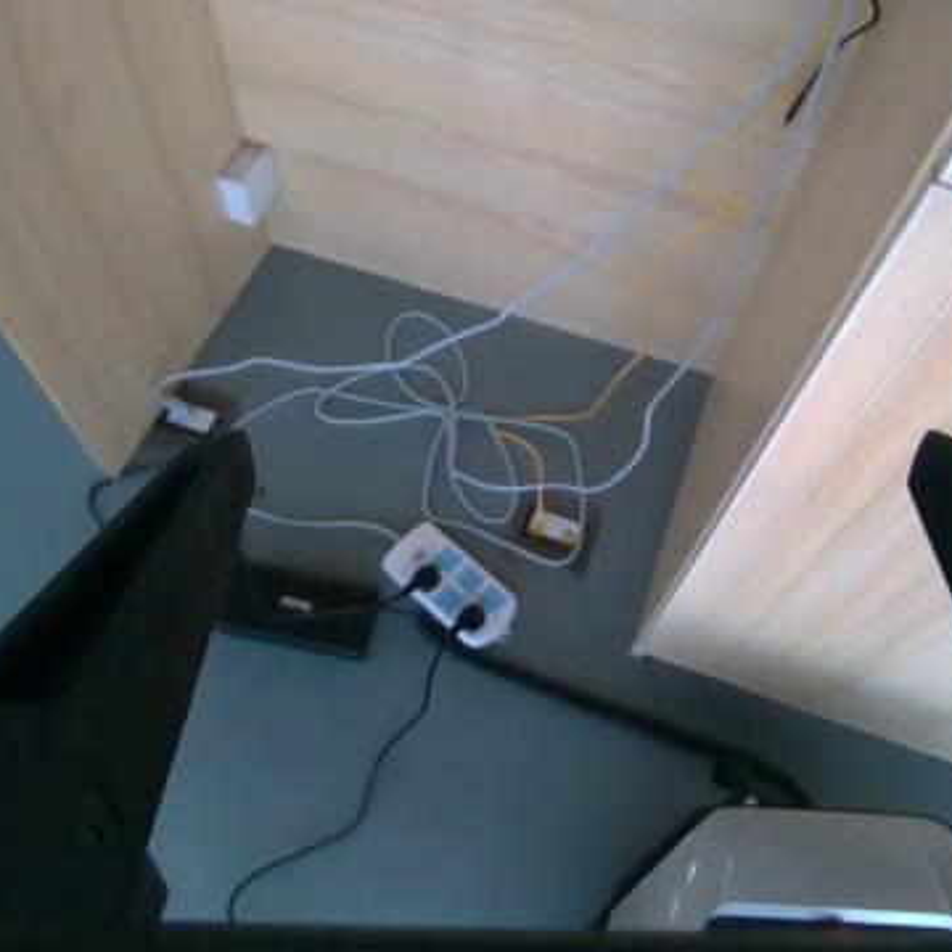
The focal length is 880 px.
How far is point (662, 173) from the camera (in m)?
1.029
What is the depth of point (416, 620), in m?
1.092
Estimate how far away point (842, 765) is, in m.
1.069
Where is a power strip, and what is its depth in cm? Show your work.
Location: (453, 588)
Endpoints: (397, 542), (509, 635)
Span in pixels = √((509 − 397)² + (635 − 542)²) = 146 px
True span ≈ 18.3 cm
Depth = focal length × true span ÷ span in pixels = 880 × 18.3 ÷ 146 = 110.3 cm
